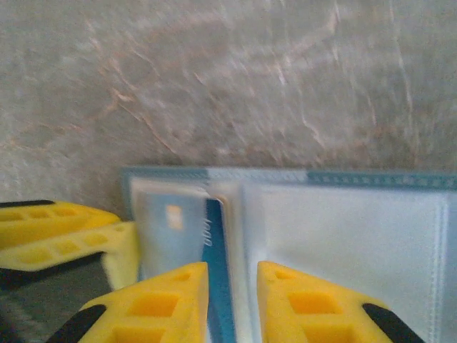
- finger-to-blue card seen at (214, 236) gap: 2.7 centimeters
